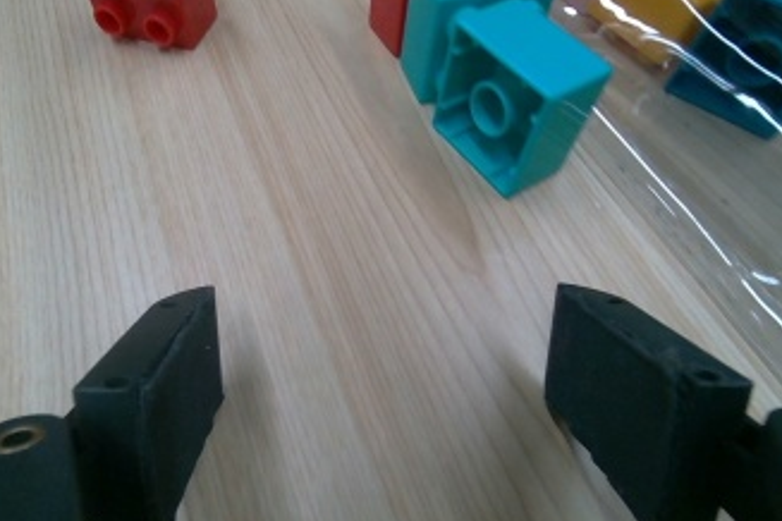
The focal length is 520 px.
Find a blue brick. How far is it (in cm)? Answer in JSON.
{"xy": [522, 80], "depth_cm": 10.8}
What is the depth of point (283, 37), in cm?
16.2
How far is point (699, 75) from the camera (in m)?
0.142
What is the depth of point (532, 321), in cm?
11.4
